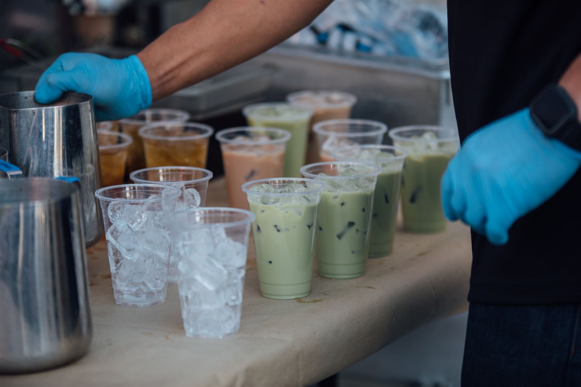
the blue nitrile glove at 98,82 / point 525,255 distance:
524mm.
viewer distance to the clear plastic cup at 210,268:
959mm.
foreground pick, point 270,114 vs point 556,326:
Point 556,326.
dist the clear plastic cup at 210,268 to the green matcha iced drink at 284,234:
134mm.
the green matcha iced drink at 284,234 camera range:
1072mm.
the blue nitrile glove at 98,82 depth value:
1188mm.
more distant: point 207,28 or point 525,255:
Point 207,28.
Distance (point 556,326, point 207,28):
536mm.
